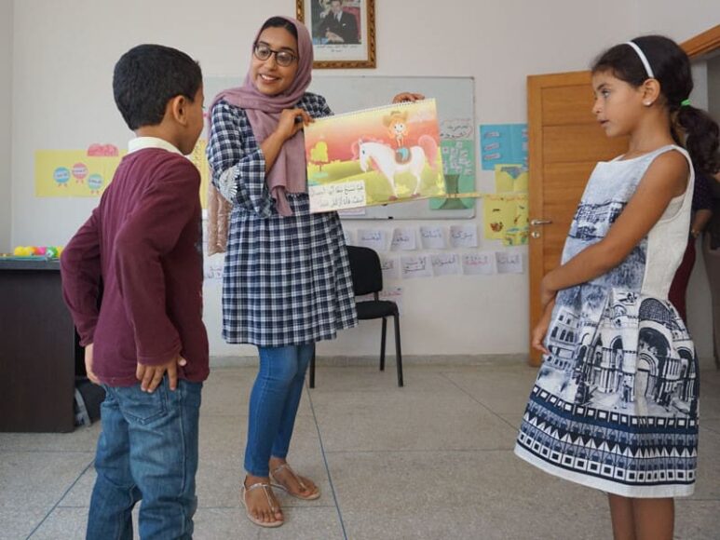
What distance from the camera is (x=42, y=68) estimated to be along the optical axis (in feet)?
12.6

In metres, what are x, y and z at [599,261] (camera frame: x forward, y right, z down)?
(1.06, 0.44, -0.02)

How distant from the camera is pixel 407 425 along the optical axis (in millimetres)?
2518

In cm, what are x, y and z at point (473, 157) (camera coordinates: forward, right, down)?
(401, 80, -79)

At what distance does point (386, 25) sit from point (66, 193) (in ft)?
8.05

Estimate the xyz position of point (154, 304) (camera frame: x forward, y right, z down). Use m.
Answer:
(0.91, -0.33, 0.06)

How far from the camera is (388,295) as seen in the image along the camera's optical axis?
13.1 feet

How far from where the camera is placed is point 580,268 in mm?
1092

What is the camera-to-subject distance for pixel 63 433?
2428 mm

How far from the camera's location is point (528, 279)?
4.04 meters

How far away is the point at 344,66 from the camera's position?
3918mm

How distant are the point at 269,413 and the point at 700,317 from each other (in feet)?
11.1

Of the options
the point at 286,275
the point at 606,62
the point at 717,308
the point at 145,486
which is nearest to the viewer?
the point at 145,486

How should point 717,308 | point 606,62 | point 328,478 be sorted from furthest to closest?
1. point 717,308
2. point 328,478
3. point 606,62

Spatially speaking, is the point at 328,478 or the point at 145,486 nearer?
the point at 145,486

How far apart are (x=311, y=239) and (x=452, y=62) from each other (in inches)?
112

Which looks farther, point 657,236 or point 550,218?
point 550,218

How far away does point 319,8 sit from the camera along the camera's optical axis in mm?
3898

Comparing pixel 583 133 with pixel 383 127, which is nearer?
pixel 383 127

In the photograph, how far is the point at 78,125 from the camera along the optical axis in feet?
12.7

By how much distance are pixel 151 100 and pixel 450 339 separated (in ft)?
10.8

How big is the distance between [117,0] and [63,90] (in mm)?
708

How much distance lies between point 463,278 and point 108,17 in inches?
118
